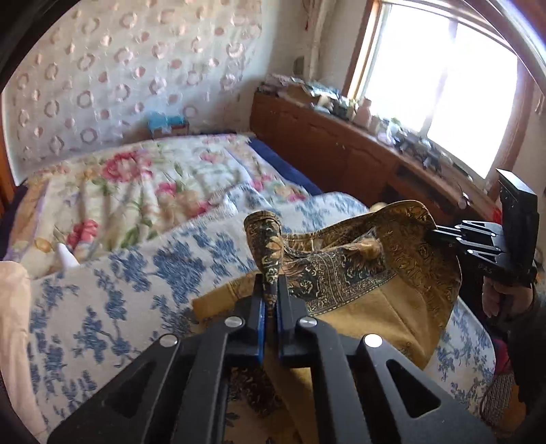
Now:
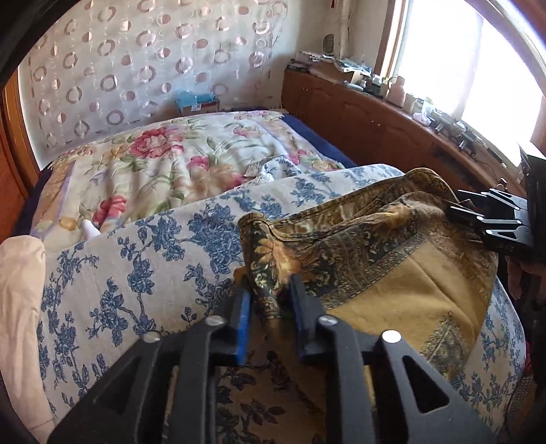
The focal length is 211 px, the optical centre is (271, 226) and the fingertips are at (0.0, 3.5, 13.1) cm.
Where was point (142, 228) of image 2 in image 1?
[114, 262]
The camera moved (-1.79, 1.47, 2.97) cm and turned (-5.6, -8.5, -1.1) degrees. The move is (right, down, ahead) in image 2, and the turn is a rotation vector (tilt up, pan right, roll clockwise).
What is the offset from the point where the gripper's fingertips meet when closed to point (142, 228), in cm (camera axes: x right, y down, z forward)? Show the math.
In image 1: (114, 262)
Lens distortion: too large to triangulate
Estimated depth: about 17.2 cm
Right of the camera: about -12.1 cm
Down from the camera: about 0.2 cm
From the fingertips = (right, down, depth) - fingertips = (-12.1, 0.2, 17.2) - (0.0, 3.5, 13.1) = (-12.1, -3.3, 4.1) cm
If I closed now, would that point be between the fingertips? no
